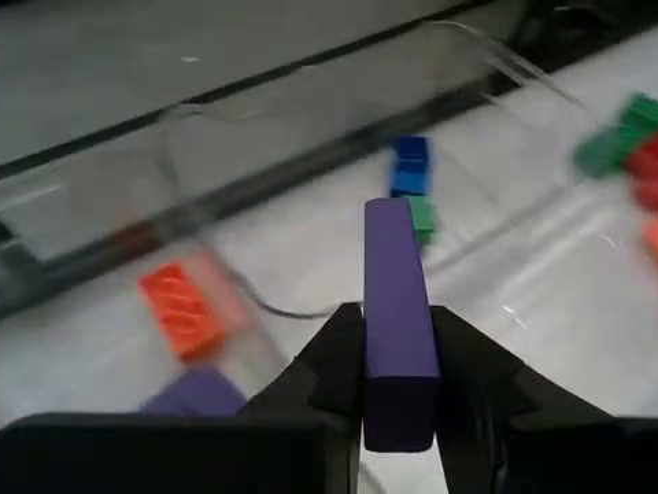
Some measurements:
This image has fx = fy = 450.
From this vantage point, how far off is the spot at (299, 36)? Report lengths in metres.

2.15 m.

Which one is deeper in the image, the spot at (461, 88) or the spot at (203, 91)?

The spot at (203, 91).

Camera distance of the spot at (87, 133)? Report lengths in metres.

1.70 m.

